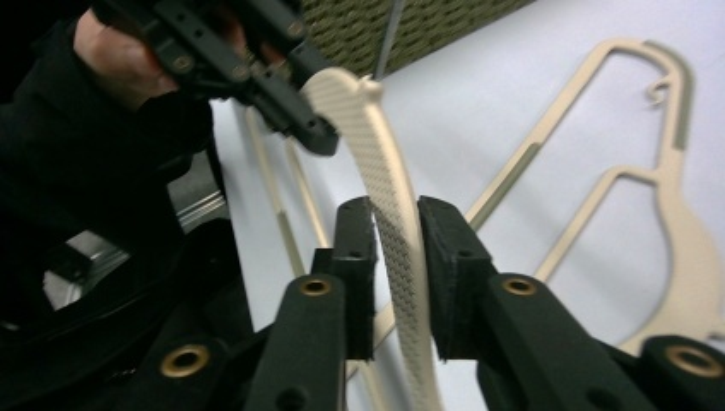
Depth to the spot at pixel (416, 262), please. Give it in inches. 4 inches
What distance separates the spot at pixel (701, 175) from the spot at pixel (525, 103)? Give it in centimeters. 12 centimeters
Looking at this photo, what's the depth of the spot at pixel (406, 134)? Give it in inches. 12 inches
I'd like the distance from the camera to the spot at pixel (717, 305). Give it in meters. 0.16 meters
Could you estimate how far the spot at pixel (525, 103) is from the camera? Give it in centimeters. 29 centimeters
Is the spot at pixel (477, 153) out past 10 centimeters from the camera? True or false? True
